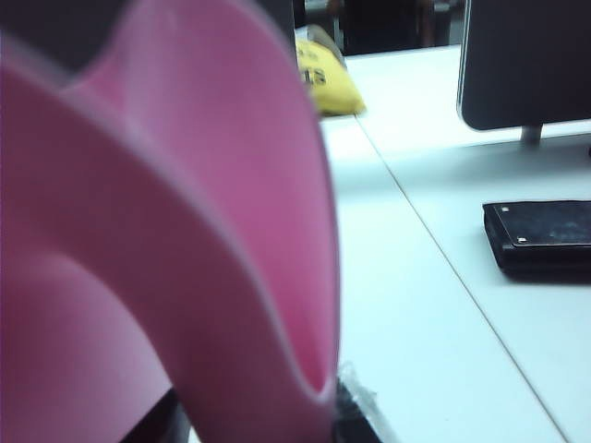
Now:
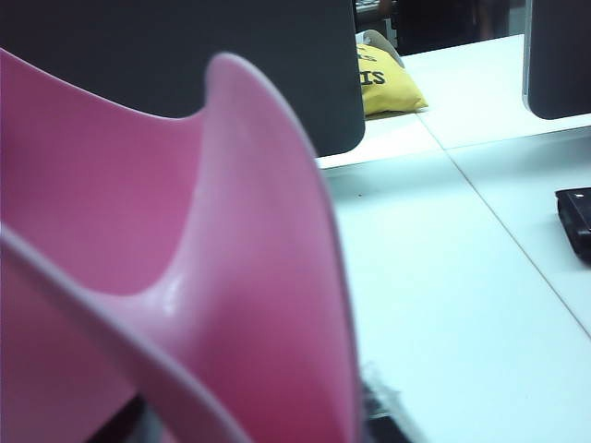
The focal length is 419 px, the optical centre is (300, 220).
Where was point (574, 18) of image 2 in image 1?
[510, 32]
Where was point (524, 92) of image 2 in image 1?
[458, 101]
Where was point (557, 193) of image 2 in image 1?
[484, 206]
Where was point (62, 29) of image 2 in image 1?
out of view
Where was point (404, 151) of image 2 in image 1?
[340, 154]
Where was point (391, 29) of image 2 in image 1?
[339, 30]
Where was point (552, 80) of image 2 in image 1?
[485, 93]
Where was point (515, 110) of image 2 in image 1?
[448, 120]
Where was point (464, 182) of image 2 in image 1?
[397, 189]
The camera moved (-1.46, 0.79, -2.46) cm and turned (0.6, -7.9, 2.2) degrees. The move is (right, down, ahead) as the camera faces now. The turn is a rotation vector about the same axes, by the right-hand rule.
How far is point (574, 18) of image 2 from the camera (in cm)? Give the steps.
In image 1: (510, 32)
Lens distortion: small
With the camera's turn undone = (510, 32) rotated by (-0.6, 7.9, -2.2) degrees = (579, 12)
Parallax in y = 12 - 18 = -6 px, too small to triangulate
Depth: about 47.2 cm
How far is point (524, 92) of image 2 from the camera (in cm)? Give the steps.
In image 1: (458, 101)
Lens distortion: small
With the camera's turn undone = (458, 101) rotated by (-0.6, 7.9, -2.2) degrees = (522, 91)
Parallax in x = 522 - 524 = -2 px, too small to triangulate
Depth: about 52.9 cm
